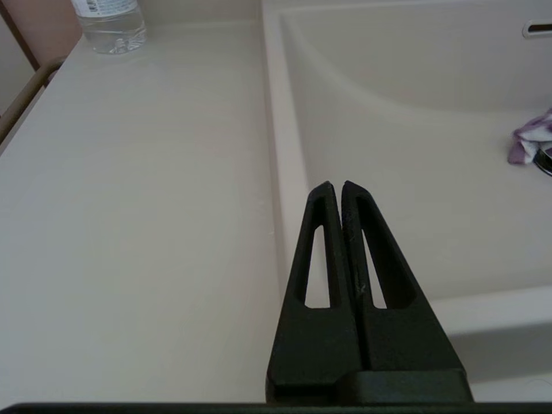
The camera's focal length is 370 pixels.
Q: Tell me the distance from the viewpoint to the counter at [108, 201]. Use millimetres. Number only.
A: 297
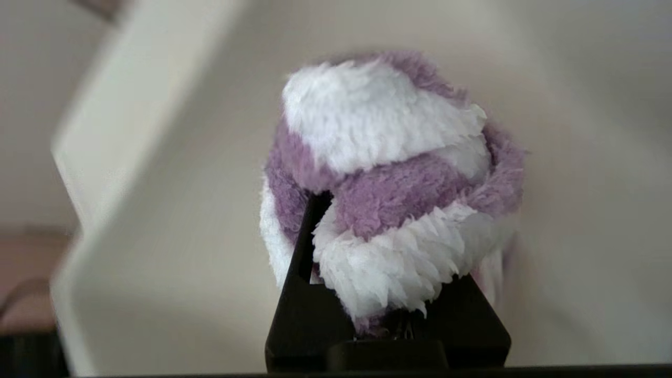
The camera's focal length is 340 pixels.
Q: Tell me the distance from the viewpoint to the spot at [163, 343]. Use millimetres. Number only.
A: 229
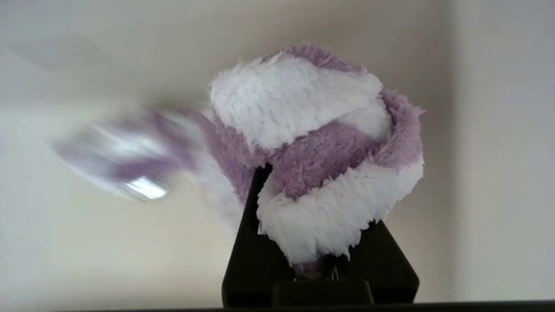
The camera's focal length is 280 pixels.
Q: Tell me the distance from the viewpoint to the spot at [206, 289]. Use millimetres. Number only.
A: 326
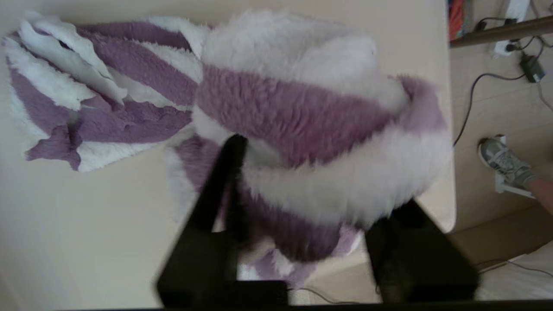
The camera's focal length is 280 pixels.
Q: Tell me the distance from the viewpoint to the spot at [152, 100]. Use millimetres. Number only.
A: 192
